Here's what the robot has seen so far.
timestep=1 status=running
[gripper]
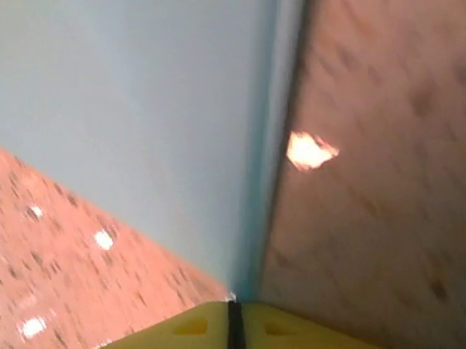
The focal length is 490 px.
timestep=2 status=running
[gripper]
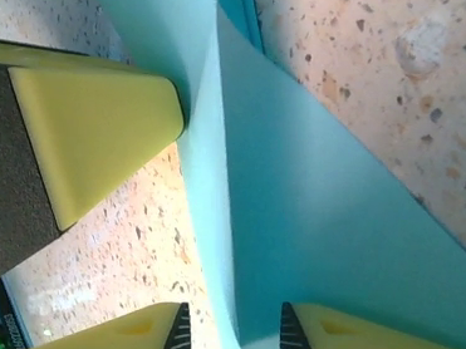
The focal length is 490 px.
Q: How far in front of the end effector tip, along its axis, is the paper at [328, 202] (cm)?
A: 0.8cm
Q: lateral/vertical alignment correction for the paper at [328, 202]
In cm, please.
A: Right 1.7cm, up 2.3cm
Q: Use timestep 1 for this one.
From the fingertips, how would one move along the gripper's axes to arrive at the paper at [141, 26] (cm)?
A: Left 1.7cm, up 5.3cm, forward 1.8cm
